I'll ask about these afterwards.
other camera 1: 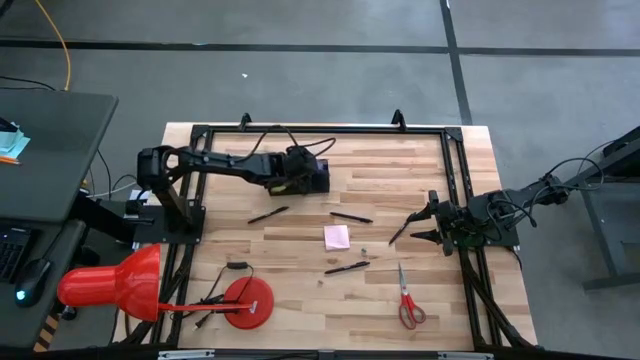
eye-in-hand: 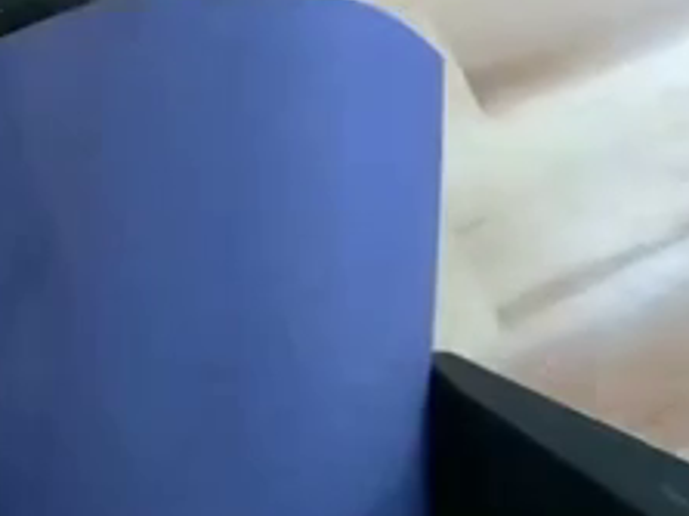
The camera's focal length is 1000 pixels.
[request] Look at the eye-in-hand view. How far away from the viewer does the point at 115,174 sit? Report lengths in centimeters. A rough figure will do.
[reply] 9 cm
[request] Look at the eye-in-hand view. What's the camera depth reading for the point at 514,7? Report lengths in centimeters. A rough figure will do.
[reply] 28 cm
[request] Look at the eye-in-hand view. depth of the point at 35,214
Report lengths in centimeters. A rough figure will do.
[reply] 9 cm
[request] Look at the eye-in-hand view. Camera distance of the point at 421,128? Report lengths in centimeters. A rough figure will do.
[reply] 10 cm
